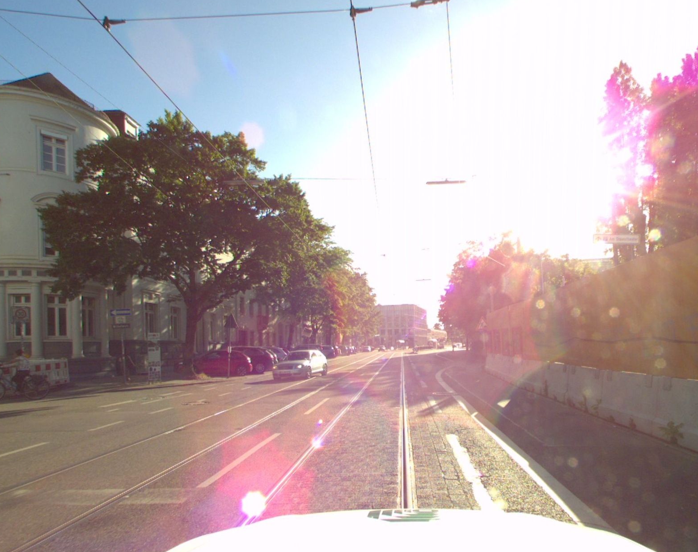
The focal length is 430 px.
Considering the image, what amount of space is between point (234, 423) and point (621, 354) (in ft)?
25.3

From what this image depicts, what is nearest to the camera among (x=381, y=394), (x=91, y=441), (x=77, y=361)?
(x=91, y=441)

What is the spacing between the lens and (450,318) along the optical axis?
63.9 metres

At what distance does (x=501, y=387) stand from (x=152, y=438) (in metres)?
10.7

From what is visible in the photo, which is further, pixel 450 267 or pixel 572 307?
pixel 450 267

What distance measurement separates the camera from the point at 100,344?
23264mm

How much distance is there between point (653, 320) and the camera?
6.67 m

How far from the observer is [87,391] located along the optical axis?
17352 mm

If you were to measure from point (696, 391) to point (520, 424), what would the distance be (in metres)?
2.82

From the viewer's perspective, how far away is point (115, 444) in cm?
721

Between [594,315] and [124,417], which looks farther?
[124,417]

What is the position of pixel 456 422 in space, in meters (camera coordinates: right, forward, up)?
(2.05, 7.71, -2.71)

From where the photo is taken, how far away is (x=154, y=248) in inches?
687

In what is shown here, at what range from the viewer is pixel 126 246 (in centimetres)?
1660

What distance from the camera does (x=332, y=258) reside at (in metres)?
38.6

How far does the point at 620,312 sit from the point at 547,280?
2655 centimetres

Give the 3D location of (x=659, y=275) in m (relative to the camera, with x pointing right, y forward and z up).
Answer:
(4.97, 6.47, 0.03)

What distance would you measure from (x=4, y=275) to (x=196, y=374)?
9088 mm

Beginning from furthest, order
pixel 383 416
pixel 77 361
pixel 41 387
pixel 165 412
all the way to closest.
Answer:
pixel 77 361, pixel 41 387, pixel 165 412, pixel 383 416

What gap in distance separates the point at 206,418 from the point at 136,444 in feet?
7.67

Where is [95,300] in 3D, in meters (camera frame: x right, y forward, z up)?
(-12.59, 23.56, -1.40)

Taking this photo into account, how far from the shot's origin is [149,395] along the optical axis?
48.3 feet

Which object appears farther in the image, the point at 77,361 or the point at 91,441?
the point at 77,361
